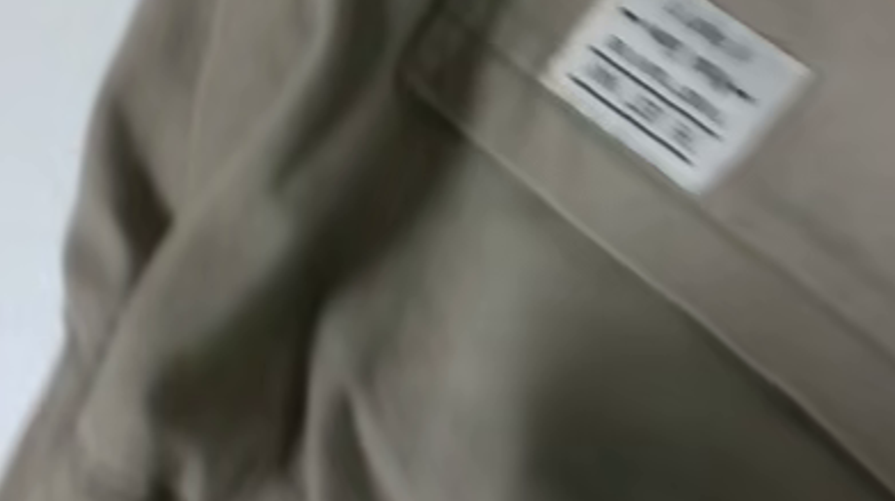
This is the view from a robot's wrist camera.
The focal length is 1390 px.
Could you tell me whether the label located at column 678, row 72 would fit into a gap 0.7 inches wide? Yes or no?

No.

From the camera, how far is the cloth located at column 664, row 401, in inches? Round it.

8

